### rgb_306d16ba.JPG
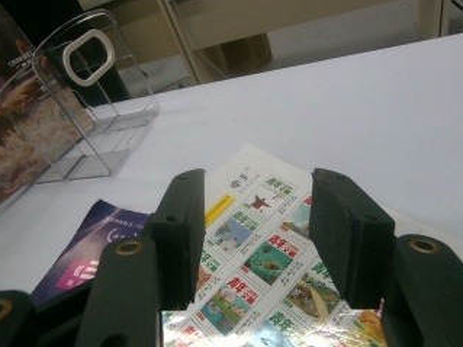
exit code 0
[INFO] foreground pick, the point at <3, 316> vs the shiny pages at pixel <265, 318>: The point at <3, 316>.
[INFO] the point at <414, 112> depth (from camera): 28 centimetres.
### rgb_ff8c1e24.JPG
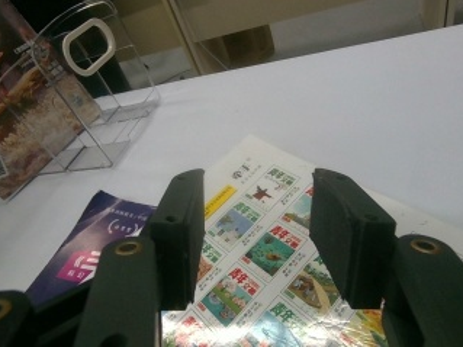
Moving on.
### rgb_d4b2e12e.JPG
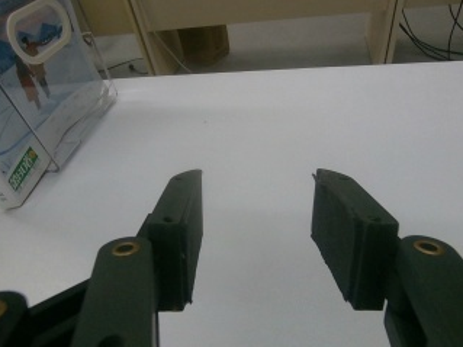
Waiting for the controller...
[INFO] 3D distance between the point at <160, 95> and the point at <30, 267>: 24 centimetres.
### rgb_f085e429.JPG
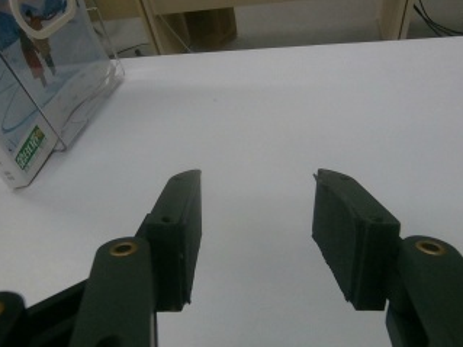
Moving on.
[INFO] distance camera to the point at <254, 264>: 19 centimetres.
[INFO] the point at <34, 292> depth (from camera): 20 centimetres.
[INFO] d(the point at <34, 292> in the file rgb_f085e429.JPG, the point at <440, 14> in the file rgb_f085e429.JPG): 220 centimetres.
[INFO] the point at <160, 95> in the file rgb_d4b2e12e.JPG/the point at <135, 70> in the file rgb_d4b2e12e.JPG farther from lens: The point at <135, 70> in the file rgb_d4b2e12e.JPG.
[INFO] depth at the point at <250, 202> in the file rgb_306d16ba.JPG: 22 centimetres.
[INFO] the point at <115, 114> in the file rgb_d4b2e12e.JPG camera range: 38 centimetres.
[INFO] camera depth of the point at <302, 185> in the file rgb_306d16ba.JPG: 22 centimetres.
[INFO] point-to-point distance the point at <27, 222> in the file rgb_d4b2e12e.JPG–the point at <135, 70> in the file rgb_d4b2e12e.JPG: 198 centimetres.
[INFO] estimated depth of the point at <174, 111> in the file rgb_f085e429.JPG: 33 centimetres.
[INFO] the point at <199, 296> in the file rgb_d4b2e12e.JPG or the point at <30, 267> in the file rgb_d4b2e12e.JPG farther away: The point at <30, 267> in the file rgb_d4b2e12e.JPG.
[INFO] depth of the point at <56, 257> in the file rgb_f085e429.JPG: 22 centimetres.
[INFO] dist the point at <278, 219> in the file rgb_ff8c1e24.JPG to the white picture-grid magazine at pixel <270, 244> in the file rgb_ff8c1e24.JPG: 2 centimetres.
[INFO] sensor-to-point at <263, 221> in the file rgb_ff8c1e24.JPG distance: 20 centimetres.
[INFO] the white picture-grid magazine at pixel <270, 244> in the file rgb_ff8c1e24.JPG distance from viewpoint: 19 centimetres.
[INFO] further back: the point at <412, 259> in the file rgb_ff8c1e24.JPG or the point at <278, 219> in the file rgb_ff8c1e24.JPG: The point at <278, 219> in the file rgb_ff8c1e24.JPG.
